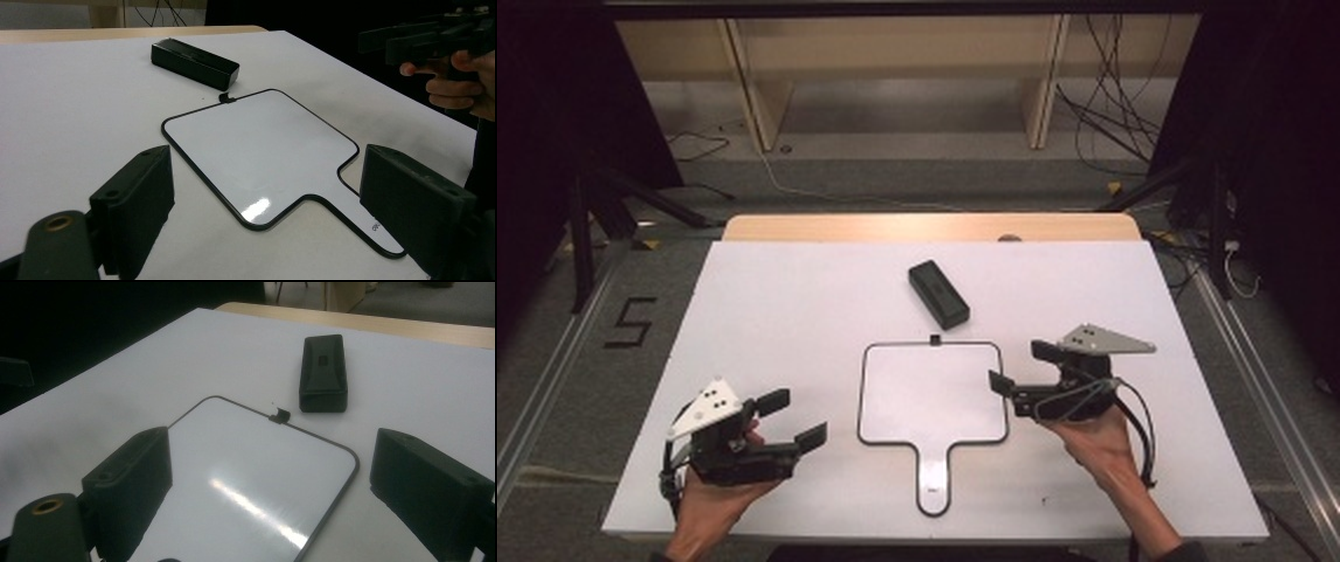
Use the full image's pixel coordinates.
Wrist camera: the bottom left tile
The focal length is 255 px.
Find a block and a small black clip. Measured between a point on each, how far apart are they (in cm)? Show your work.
Block: at (322, 371), depth: about 28.8 cm
Small black clip: at (278, 417), depth: about 28.2 cm
Gap in the image plane: about 7.4 cm
Depth gap = 28.8 - 28.2 = 0.6 cm
Straight-line distance = sqrt(gap in the image plane^2 + depth gap^2) = sqrt(7.4^2 + 0.6^2) = 7.4 cm
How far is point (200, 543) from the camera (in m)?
0.20
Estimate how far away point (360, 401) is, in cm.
28.5
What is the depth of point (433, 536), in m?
0.07
